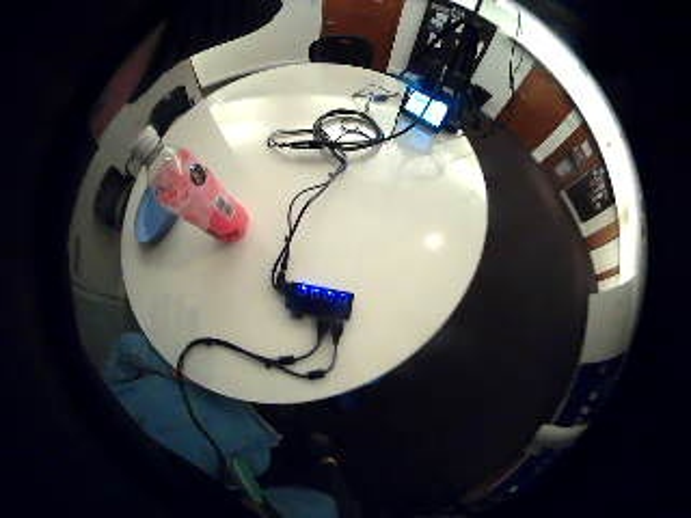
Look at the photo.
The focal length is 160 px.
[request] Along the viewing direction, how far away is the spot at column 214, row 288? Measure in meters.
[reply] Its depth is about 0.214 meters.
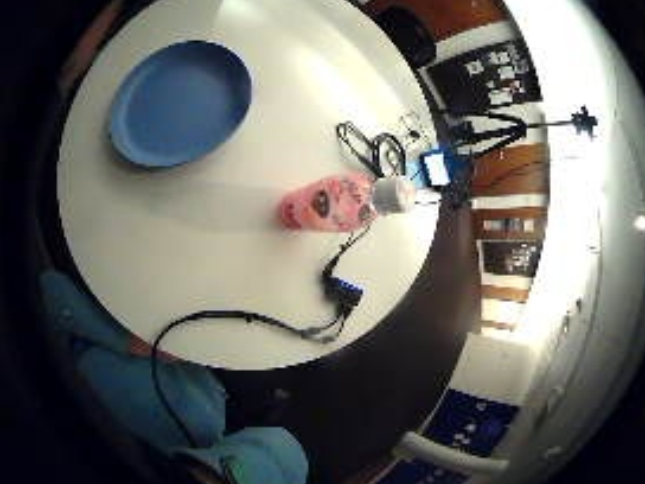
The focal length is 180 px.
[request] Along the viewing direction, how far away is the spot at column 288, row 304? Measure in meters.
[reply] Its depth is about 0.309 meters.
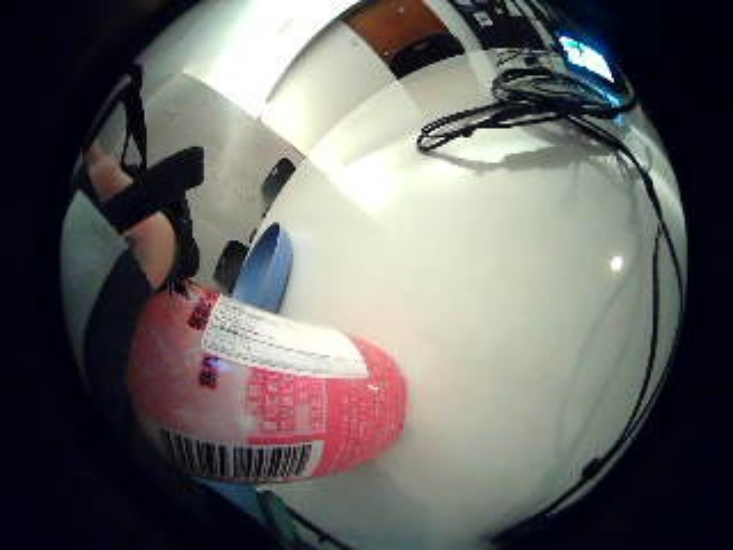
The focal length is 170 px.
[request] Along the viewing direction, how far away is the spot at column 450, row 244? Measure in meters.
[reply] Its depth is about 0.085 meters.
